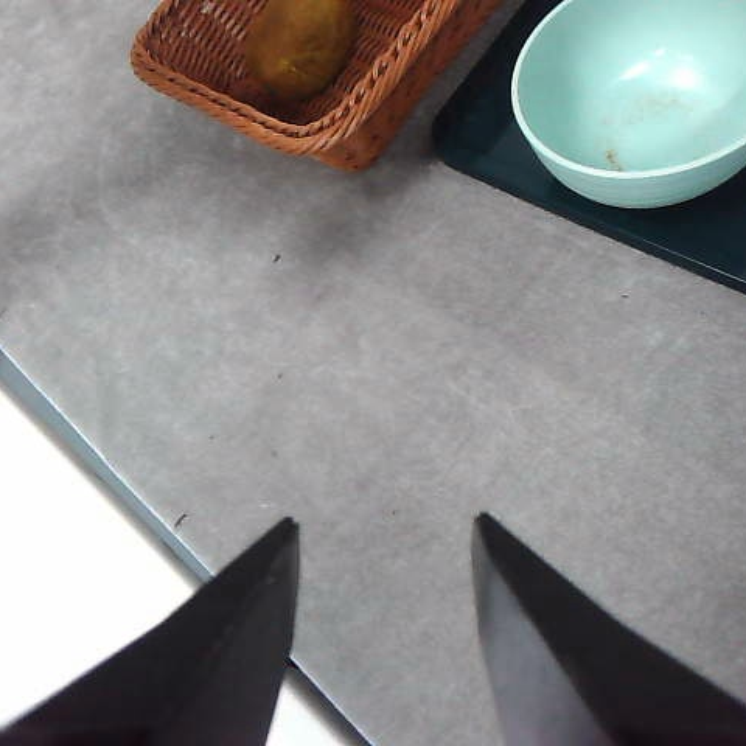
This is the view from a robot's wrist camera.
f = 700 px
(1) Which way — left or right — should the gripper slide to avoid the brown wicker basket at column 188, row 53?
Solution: right
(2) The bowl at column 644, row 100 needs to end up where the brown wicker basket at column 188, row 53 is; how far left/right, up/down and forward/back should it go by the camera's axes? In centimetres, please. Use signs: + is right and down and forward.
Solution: [-26.0, -6.8, 9.7]
